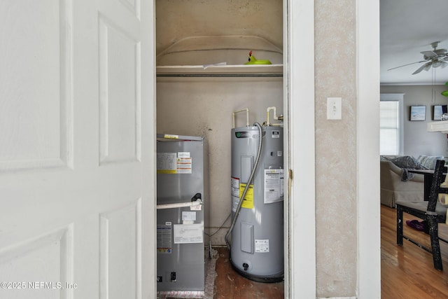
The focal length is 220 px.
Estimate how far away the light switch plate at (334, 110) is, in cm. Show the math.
Endpoints: (334, 97), (334, 120)
True size ~ 11.7 cm
Apparent size = 120 - 97 = 23 px
Distance from the camera = focal length * true size / apparent size = 220 * 11.7 / 23 = 111.9 cm
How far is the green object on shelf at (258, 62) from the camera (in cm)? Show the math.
Endpoints: (248, 56), (271, 64)
True size ~ 22.1 cm
Apparent size = sqrt((271 - 248)**2 + (64 - 56)**2) = 24 px
Distance from the camera = focal length * true size / apparent size = 220 * 22.1 / 24 = 202.6 cm
